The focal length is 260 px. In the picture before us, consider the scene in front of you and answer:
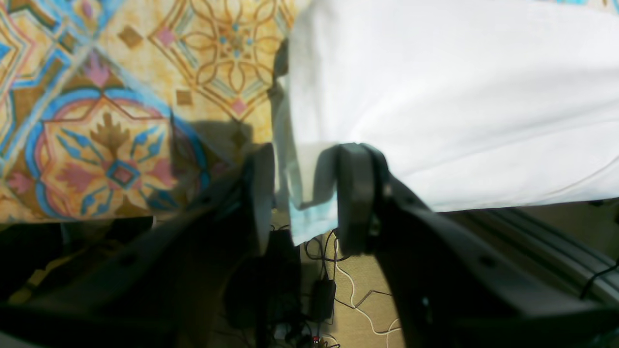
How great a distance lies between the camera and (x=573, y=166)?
0.185 metres

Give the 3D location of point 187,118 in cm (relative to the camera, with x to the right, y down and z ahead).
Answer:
(-6.6, -3.0, 13.6)

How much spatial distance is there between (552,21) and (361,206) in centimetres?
16.3

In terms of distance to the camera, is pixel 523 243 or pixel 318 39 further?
pixel 523 243

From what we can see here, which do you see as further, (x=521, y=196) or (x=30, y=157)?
(x=521, y=196)

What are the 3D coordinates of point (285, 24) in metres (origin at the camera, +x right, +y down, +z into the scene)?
(-0.014, -0.074, 0.128)

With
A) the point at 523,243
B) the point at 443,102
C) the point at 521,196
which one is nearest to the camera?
the point at 443,102

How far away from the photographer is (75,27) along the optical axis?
11.5cm

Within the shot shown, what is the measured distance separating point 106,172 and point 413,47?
0.176 meters

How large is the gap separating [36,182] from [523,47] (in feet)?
0.906

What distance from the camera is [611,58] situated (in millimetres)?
158

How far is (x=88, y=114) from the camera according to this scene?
5.01 inches

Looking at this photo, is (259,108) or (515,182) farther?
(515,182)

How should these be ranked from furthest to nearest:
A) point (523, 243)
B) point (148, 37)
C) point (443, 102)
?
point (523, 243), point (443, 102), point (148, 37)

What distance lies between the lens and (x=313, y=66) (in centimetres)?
11.9

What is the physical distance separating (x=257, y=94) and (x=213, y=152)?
0.132 feet

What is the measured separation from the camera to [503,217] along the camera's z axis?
34.4cm

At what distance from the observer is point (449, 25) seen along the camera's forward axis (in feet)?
0.460

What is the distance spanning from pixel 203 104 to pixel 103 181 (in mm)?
68

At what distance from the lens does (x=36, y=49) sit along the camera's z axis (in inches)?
4.56

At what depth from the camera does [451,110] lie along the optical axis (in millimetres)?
155

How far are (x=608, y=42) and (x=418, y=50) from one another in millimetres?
122

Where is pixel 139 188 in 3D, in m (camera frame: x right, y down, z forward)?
(-0.095, 0.006, 0.141)
